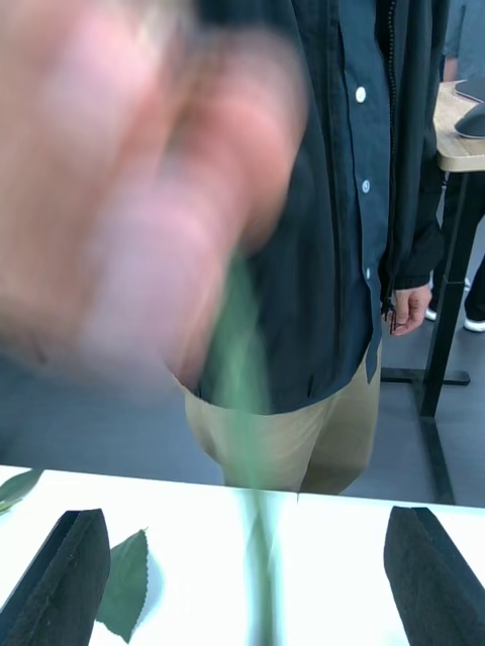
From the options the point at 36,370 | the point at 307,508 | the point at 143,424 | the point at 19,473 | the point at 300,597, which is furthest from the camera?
the point at 36,370

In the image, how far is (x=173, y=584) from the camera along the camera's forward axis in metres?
0.426

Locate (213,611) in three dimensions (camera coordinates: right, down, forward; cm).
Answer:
(-2.4, 29.3, 40.1)

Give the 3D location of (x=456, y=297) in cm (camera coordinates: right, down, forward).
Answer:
(57.7, -7.2, 104.0)

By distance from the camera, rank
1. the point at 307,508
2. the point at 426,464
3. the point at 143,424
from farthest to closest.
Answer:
1. the point at 143,424
2. the point at 426,464
3. the point at 307,508

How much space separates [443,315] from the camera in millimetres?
1088

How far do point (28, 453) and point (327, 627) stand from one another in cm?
146.4

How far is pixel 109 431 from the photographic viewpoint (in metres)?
1.567

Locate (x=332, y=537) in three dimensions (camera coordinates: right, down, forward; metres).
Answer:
(0.108, 0.242, 0.447)

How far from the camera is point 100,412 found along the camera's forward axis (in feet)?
5.444

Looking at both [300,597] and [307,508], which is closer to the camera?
[300,597]

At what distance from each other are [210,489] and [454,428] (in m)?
1.106

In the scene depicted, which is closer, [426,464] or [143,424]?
[426,464]

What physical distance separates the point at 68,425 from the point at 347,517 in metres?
1.431

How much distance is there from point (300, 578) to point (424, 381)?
1005 millimetres

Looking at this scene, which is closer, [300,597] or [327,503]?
[300,597]

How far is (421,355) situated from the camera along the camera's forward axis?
1559mm

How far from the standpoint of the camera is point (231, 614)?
0.396 metres

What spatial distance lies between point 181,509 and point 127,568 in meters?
0.094

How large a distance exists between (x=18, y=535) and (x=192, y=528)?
0.222m

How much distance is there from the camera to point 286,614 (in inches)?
15.38

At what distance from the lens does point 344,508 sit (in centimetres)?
47.3

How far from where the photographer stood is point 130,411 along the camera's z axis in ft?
5.395
